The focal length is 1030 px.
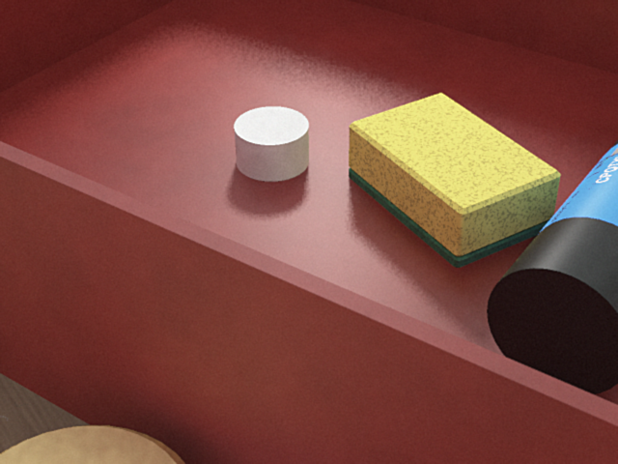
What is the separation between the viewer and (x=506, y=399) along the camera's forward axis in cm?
26.5

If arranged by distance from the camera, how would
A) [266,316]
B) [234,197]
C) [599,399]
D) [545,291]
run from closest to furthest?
[599,399]
[266,316]
[545,291]
[234,197]

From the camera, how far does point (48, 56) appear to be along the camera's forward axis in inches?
25.44

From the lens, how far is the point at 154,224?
0.32m

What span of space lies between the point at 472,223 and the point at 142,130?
8.41 inches

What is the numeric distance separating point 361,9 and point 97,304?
414 mm

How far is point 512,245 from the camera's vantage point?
19.49 inches

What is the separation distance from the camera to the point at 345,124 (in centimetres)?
59.0

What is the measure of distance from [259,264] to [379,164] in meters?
0.22

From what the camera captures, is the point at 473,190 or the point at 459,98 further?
the point at 459,98

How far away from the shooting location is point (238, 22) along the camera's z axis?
0.70 metres

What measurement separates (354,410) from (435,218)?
0.634ft

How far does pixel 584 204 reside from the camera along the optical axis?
42.6 cm

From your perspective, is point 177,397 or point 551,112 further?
point 551,112

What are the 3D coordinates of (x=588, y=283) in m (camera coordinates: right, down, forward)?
(0.104, 0.019, 0.382)

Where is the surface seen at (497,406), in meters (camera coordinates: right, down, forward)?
(0.049, 0.046, 0.268)

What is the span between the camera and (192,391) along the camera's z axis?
35.2cm
